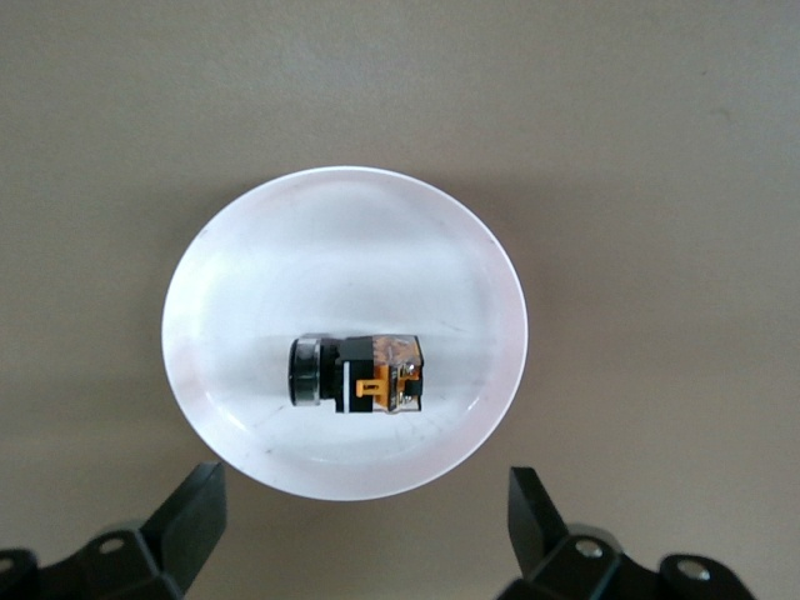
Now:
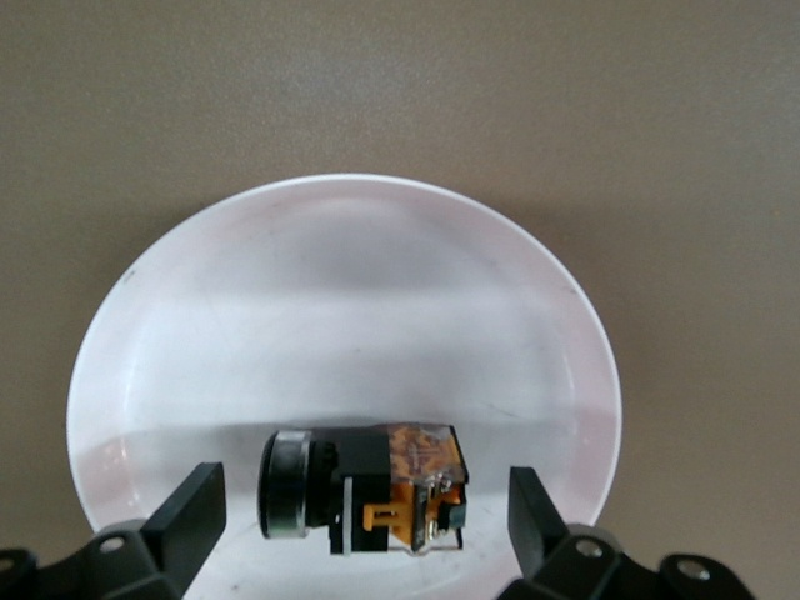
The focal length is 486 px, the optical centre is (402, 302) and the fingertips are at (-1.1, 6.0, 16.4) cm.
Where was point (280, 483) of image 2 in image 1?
[302, 369]
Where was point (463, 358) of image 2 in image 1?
[423, 289]
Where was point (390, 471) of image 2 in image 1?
[373, 359]
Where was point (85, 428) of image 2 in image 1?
[171, 338]
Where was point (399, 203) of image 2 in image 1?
[378, 184]
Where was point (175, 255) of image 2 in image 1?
[230, 221]
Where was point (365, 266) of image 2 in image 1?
[355, 226]
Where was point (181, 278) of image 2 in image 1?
[231, 237]
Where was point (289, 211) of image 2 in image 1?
[304, 189]
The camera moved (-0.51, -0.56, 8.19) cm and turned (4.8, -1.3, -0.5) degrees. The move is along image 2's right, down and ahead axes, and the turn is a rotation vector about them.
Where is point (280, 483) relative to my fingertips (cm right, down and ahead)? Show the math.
Same point in image 1: (302, 369)
Lens distortion: small
Without the rotation = (302, 369) rotated by (-4.8, 1.3, 0.5) degrees = (311, 410)
Parallax in y = 410 - 483 = -73 px
Pixels from centre = 410 - 302 = 108 px
Depth = (focal length * move down - pixels from centre * move ahead) / parallax = (486 * (-0.56) - 108 * 8.19) / (-73) = (-272.16 - 884.52) / (-73) = -1156.68 / (-73) = 15.8 cm
Right of the camera = (x - centre x) * depth / focal length = (280 - 402) * 15.8 / 486 = -4.0 cm
Down from the camera = (y - centre y) * depth / focal length = (483 - 302) * 15.8 / 486 = 5.9 cm
Offset = (right, down, depth) - fingertips = (-4.0, 5.9, 15.8) - (-1.1, 6.0, 16.4) = (-2.9, -0.1, -0.6) cm
If I closed now, would that point be between the fingertips? maybe
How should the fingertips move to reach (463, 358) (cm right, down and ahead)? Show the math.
Same point in image 1: (423, 289)
Lens distortion: small
Without the rotation = (423, 289) rotated by (-4.8, 1.3, 0.5) degrees = (434, 330)
Parallax in x = 434 - 463 = -29 px
Pixels from centre = 434 - 402 = 32 px
Depth = (focal length * move right - pixels from centre * move ahead) / parallax = (486 * (-0.51) - 32 * 8.19) / (-29) = (-247.86 - 262.08) / (-29) = -509.94 / (-29) = 17.6 cm
Right of the camera = (x - centre x) * depth / focal length = (463 - 402) * 17.6 / 486 = 2.2 cm
Down from the camera = (y - centre y) * depth / focal length = (358 - 302) * 17.6 / 486 = 2.0 cm
Offset = (right, down, depth) - fingertips = (2.2, 2.0, 17.6) - (-1.1, 6.0, 16.4) = (3.3, -4.0, 1.2) cm
If I closed now, would that point be between the fingertips? no
